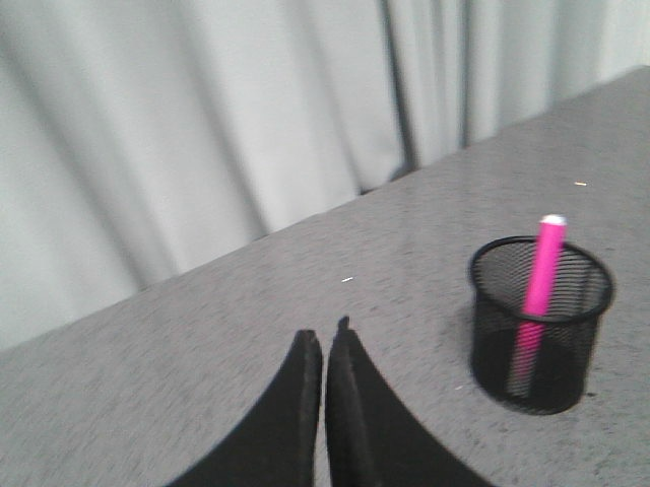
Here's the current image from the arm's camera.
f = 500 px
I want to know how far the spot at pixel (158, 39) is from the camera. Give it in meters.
roughly 0.441 meters
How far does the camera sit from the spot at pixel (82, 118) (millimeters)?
roughly 443 millimeters
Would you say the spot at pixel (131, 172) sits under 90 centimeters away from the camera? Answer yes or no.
yes
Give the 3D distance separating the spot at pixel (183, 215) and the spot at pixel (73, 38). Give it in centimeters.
roughly 19.0 centimeters
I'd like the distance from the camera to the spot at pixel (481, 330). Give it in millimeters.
roughly 346 millimeters
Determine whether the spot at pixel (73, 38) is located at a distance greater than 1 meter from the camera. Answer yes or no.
no
